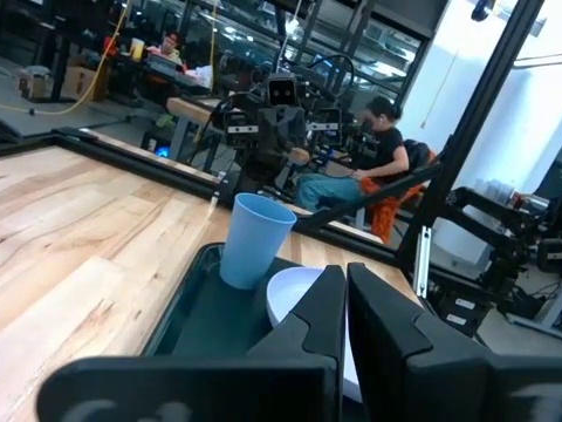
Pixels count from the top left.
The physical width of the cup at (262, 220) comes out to 64 mm.
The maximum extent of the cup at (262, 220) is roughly 123 mm.
